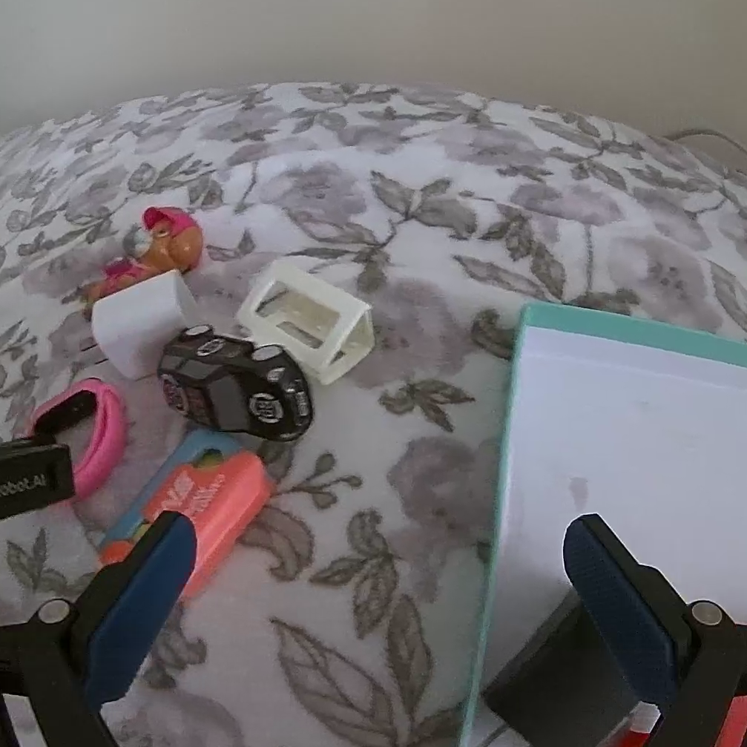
To swap the places of the white charger and the black plug adapter, which way in the image must the black plug adapter move, left or right?
left
Pulled directly away from the camera, would the black plug adapter lead the way ahead of the white charger?
no
Counting pixel rows from the top of the image, which of the coral card pack or the white charger has the lower row index?
the white charger
With x increasing rightward, is the step dx from the black toy car to the image centre positive?
yes
Imagine showing someone this image flipped left-to-right; which object would they see farther right, the coral card pack or the black plug adapter?
the coral card pack
If someone wrongly assumed the black plug adapter and the black toy car were equally far from the camera, would they underestimate or overestimate how big the black toy car is compared with the black plug adapter?
underestimate
